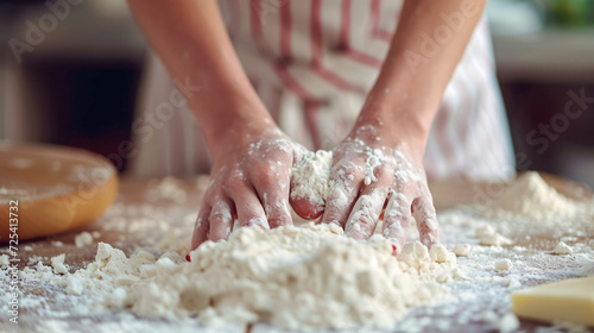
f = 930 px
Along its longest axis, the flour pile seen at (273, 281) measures 360 millimeters.
